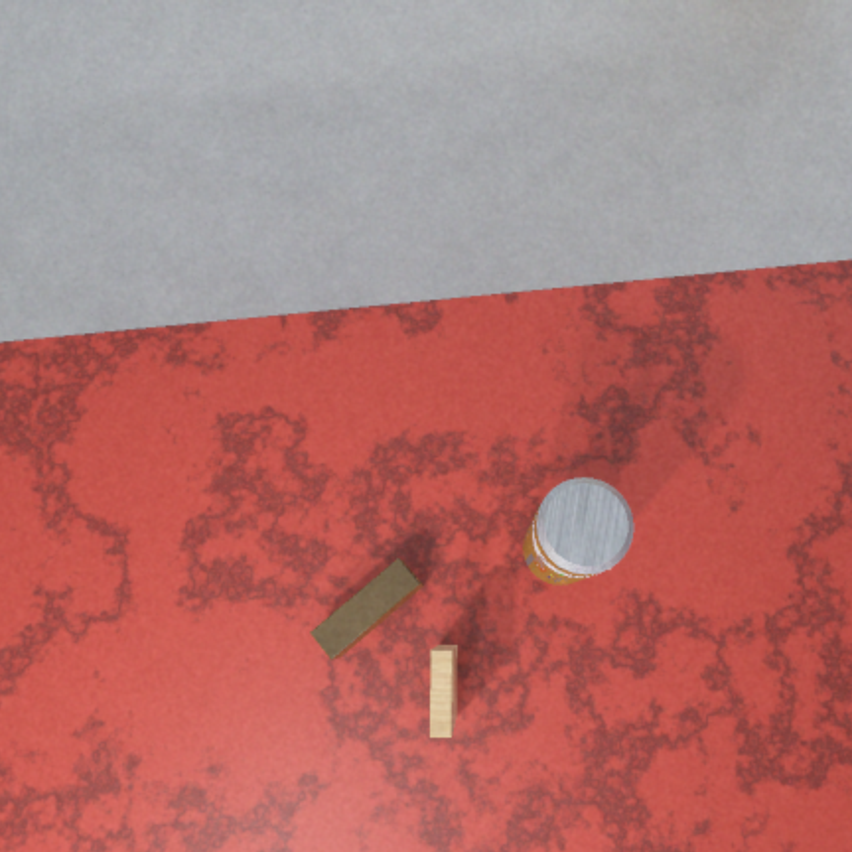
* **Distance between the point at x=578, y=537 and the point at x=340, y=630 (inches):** 7
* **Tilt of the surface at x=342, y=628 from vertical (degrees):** 90
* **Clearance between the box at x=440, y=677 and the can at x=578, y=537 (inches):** 3
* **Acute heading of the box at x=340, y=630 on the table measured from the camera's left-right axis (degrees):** 39
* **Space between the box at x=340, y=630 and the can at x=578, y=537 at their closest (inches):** 3
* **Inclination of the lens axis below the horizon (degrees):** 74
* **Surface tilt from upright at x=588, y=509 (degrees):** 90
